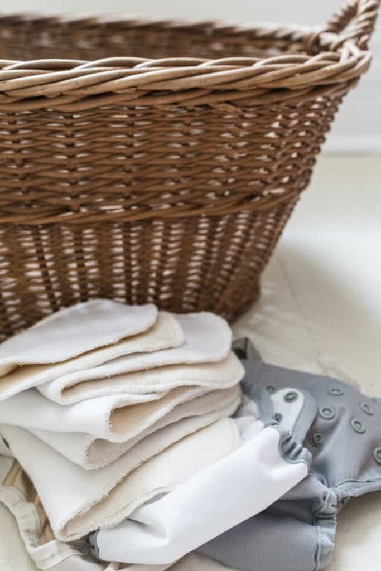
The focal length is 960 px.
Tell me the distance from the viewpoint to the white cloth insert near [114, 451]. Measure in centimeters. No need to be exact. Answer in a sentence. From the lens, the white cloth insert near [114, 451] is about 67 centimeters away.
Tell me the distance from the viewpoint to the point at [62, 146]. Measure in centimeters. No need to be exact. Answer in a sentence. From the lens, the point at [62, 146] is about 71 centimeters away.
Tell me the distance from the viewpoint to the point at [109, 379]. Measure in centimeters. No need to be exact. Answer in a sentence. From the lens, the point at [109, 379] is about 69 centimeters away.
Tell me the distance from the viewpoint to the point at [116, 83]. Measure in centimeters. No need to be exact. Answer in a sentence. From the lens, the point at [116, 83] is about 67 centimeters away.
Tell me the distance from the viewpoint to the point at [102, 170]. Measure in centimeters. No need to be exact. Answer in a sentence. From the lens, the point at [102, 170] is about 72 centimeters away.
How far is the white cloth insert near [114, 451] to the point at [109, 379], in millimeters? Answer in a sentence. Going straight from the white cloth insert near [114, 451] to the point at [109, 379] covers 53 millimeters.
